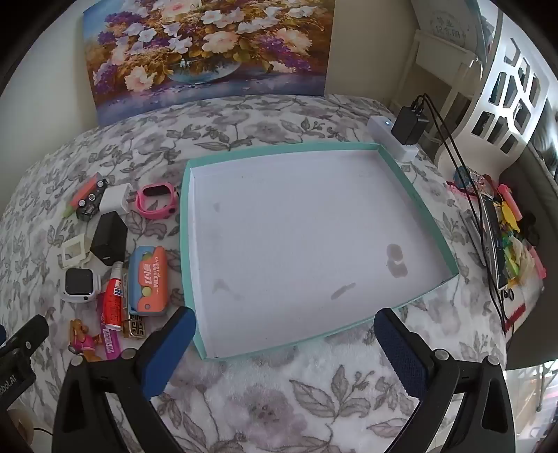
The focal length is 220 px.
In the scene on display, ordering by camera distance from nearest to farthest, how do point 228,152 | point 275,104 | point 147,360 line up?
point 147,360
point 228,152
point 275,104

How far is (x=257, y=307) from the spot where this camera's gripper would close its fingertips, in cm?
6.9

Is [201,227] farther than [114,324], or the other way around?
[201,227]

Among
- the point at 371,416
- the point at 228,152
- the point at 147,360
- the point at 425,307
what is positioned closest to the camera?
the point at 147,360

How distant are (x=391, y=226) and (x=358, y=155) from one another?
0.417ft

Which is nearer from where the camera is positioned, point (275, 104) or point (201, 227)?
point (201, 227)

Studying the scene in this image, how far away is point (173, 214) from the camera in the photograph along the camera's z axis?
0.766 feet

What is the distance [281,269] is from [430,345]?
0.627 feet

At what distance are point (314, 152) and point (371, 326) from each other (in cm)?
23.2

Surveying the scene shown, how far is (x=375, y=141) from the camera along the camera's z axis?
0.339 meters

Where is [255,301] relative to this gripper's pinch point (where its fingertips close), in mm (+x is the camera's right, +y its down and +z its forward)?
(-27, 15, 64)

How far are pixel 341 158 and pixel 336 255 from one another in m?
0.162

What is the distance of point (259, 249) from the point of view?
8.56 inches

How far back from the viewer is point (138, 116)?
1.166 ft

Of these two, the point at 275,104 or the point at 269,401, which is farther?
the point at 275,104

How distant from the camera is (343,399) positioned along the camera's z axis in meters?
0.153

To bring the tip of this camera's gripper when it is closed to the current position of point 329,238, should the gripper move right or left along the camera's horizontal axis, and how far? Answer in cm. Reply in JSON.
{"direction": "right", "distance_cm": 5.0}

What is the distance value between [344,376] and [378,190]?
238mm

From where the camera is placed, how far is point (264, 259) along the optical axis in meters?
0.213

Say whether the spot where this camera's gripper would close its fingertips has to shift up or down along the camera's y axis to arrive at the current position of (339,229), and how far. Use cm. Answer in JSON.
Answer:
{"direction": "up", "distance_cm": 5.5}

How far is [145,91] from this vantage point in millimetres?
321

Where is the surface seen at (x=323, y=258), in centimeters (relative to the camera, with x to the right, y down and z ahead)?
(4.2, 1.3, 21.8)

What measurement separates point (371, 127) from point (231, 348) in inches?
17.02

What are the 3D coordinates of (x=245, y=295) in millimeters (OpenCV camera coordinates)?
(-35, 46, 195)

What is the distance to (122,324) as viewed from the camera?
0.502ft

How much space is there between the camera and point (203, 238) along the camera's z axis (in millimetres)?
219

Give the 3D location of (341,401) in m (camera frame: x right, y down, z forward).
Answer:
(0.054, 0.142, 0.152)
